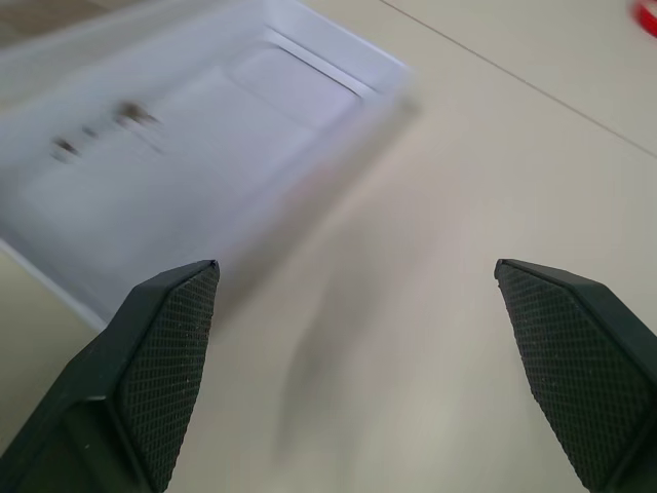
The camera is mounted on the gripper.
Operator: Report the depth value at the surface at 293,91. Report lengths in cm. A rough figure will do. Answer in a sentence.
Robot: The surface at 293,91 sits about 22 centimeters away.
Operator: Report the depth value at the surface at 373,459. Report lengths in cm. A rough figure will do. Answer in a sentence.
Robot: The surface at 373,459 sits about 13 centimeters away.
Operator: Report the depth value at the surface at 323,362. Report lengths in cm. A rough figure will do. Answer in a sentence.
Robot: The surface at 323,362 sits about 14 centimeters away.
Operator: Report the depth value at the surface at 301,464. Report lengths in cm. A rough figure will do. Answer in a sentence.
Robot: The surface at 301,464 sits about 12 centimeters away.
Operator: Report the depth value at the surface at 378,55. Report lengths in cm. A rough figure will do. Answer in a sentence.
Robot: The surface at 378,55 sits about 23 centimeters away.
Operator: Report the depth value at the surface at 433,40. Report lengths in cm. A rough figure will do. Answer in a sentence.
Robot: The surface at 433,40 sits about 28 centimeters away.
